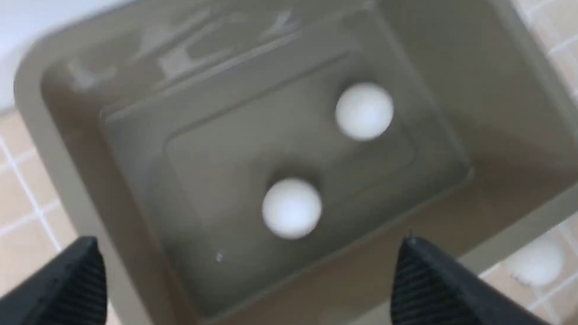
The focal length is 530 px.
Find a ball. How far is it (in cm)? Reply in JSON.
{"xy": [293, 198], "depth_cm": 34.6}
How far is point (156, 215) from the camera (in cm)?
36.2
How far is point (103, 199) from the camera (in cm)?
29.4
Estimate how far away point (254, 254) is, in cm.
36.6
